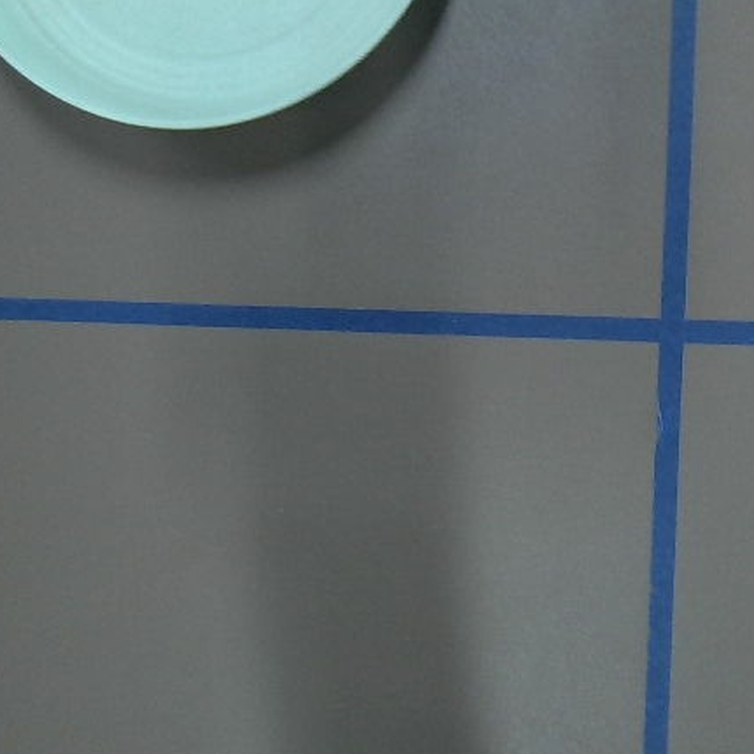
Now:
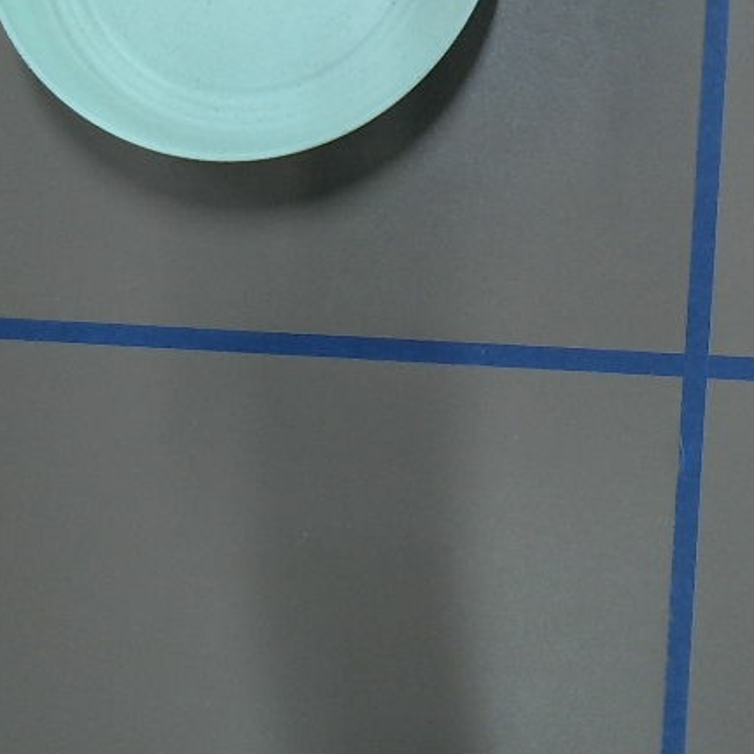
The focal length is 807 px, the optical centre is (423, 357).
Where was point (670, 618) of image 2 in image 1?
[651, 588]
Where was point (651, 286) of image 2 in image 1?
[626, 248]
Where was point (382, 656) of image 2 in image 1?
[359, 631]
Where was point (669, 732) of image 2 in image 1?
[651, 704]
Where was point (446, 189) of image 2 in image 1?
[414, 154]
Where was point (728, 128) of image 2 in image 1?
[703, 83]
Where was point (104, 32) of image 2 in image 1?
[62, 2]
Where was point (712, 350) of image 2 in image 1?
[688, 315]
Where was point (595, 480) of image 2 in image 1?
[572, 449]
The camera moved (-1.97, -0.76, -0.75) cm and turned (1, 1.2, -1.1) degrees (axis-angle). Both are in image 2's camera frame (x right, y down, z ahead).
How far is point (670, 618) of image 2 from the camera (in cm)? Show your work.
Same point in image 1: (651, 588)
Lens distortion: small
With the camera's turn undone = (651, 588) rotated by (-1, -1.2, 1.1) degrees = (629, 606)
Disparity in x = 629 - 670 = -41 px
Pixels from centre = 629 - 423 = 206 px
Depth = (focal length * move right - pixels from centre * move ahead) / disparity = (807 * (-1.97) - 206 * (-0.75)) / (-41) = (-1589.79 - (-154.5)) / (-41) = -1435.29 / (-41) = 35.0 cm
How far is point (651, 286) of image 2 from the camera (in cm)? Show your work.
Same point in image 1: (626, 248)
Lens distortion: small
With the camera's turn undone = (626, 248) rotated by (-1, -1.2, 1.1) degrees = (610, 267)
Disparity in x = 610 - 651 = -41 px
Pixels from centre = 610 - 423 = 187 px
Depth = (focal length * move right - pixels from centre * move ahead) / disparity = (807 * (-1.97) - 187 * (-0.75)) / (-41) = (-1589.79 - (-140.25)) / (-41) = -1449.54 / (-41) = 35.4 cm
